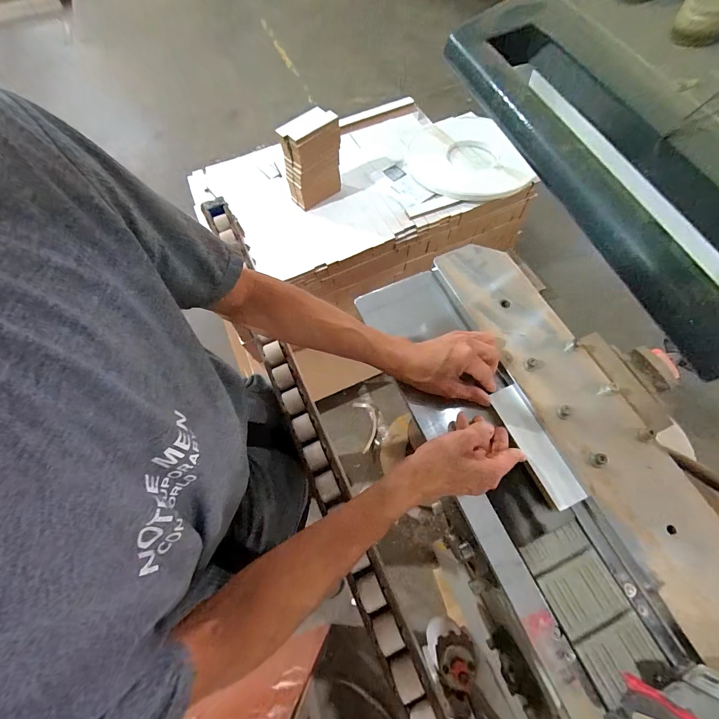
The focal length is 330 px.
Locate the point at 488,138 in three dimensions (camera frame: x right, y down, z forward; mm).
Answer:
(421, -719, 1077)

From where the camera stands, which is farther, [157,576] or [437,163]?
[437,163]

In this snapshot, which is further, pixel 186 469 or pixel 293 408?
pixel 293 408

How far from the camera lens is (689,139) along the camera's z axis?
0.613 ft

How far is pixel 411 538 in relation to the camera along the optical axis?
3.941ft

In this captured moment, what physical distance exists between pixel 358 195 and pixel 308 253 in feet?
0.866

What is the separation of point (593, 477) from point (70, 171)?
0.538 meters

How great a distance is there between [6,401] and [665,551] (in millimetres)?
556

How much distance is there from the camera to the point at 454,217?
1.064m

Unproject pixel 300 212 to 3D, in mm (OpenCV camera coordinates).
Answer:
(-201, -500, 1129)

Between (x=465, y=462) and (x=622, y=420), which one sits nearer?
(x=465, y=462)

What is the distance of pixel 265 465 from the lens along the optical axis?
43.5 cm

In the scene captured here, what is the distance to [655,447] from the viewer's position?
0.389 metres

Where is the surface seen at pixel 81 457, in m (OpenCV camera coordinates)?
(-0.151, 0.053, 0.180)

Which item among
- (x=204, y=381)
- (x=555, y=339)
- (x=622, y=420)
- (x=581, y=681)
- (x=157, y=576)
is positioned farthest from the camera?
(x=555, y=339)

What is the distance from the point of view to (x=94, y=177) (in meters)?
0.207

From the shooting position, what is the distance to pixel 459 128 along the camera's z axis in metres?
1.134

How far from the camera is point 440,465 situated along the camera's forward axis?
33.1cm

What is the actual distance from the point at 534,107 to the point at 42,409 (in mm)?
357

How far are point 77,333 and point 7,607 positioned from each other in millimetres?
129

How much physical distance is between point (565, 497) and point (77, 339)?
469 mm

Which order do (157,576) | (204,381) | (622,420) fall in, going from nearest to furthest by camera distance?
(157,576) < (204,381) < (622,420)

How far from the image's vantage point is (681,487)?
0.370 metres
